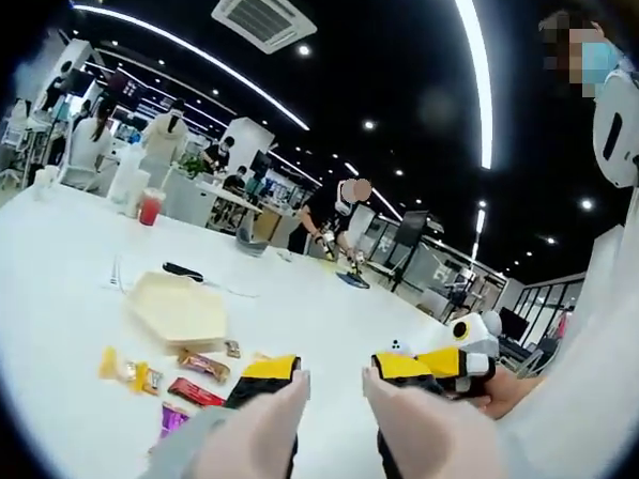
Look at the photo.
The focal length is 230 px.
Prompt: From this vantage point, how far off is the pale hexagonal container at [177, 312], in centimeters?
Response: 36.1 centimeters

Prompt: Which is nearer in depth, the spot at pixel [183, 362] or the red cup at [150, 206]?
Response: The spot at pixel [183, 362]

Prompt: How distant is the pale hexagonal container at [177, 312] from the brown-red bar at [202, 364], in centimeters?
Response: 14.2 centimeters

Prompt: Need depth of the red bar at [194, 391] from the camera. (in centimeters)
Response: 21.8 centimeters

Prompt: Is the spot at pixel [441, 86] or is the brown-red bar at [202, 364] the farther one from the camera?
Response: The spot at pixel [441, 86]

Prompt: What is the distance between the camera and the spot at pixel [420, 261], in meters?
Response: 5.610 meters

